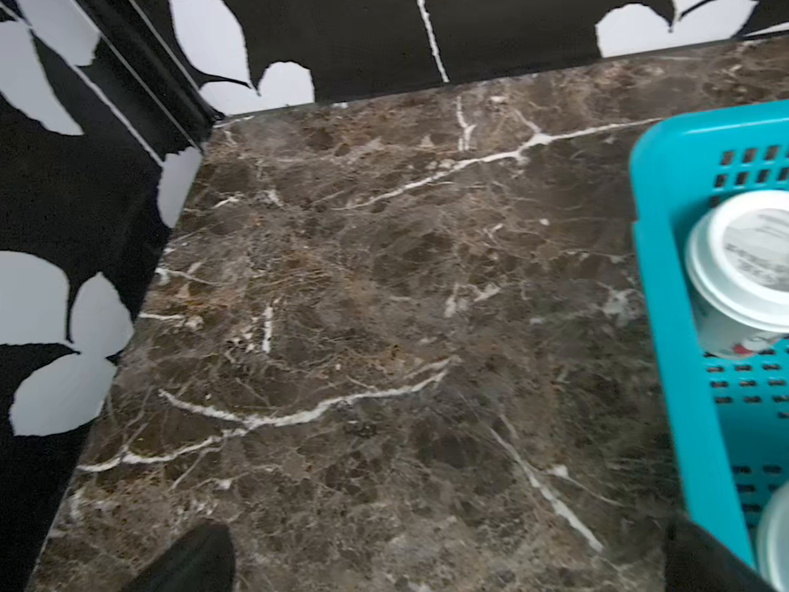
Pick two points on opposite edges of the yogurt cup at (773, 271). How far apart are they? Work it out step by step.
Physical size ≈ 7.0 cm
Edge pixels: (756, 191), (787, 333)
Apparent size = √((787 - 756)² + (333 - 191)²) = 145 px
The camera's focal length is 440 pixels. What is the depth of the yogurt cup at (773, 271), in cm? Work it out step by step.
Depth = focal length × physical size / apparent size = 440 × 7.0 / 145 = 21.2 cm
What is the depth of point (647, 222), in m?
0.205
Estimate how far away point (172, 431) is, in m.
0.322
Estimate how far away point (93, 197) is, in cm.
40.6
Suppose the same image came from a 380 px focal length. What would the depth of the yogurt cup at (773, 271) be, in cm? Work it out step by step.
Depth = focal length × physical size / apparent size = 380 × 7.0 / 145 = 18.3 cm
